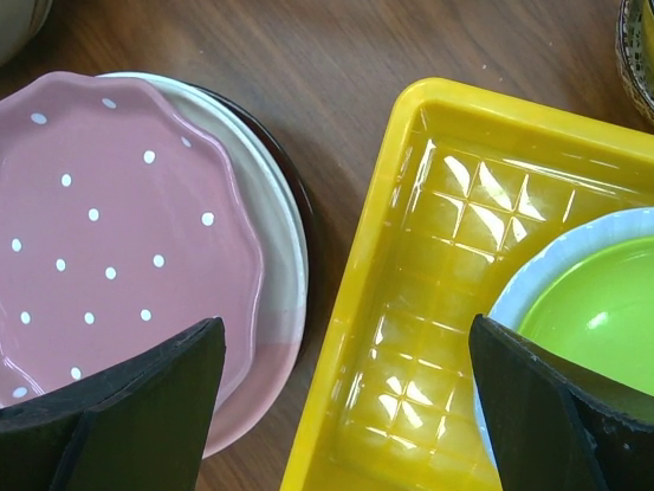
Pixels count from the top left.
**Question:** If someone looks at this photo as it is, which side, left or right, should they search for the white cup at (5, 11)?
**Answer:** left

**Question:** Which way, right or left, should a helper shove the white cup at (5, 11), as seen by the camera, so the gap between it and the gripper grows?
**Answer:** left

